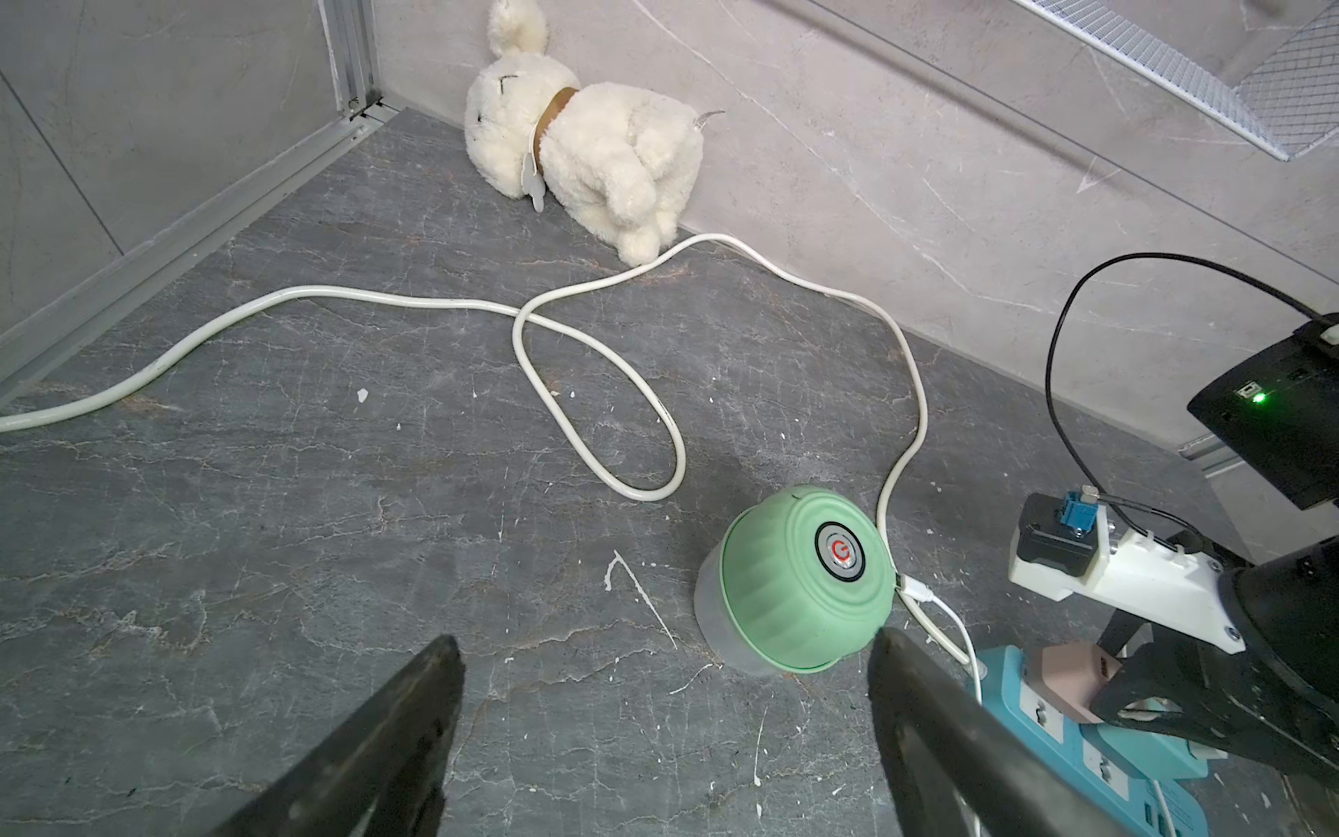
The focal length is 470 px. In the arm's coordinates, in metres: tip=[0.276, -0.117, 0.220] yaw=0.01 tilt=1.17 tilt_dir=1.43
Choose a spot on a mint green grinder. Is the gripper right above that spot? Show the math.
Mint green grinder: pixel (796, 580)
Spot straight below the gripper: (538, 746)
Offset right in the picture ≈ 0.101 m
Offset up in the picture ≈ 0.058 m
Picture right, in the arm's axes = (cos(yaw), sin(yaw)) = (cos(0.01), sin(0.01)) = (1.000, 0.010)
Picture up, in the arm's axes = (-sin(yaw), cos(yaw)) = (-0.010, 1.000)
Move = offset right × picture right + offset up × picture up = 0.101 × (1.000, 0.010) + 0.058 × (-0.010, 1.000) = (0.100, 0.059) m
Target = tip + move = (0.276, -0.117) + (0.100, 0.059) = (0.376, -0.058) m
Length of the move = √(0.100² + 0.059²) = 0.116 m
Lined up (within 0.02 m)? 0.116 ≥ 0.02, so no
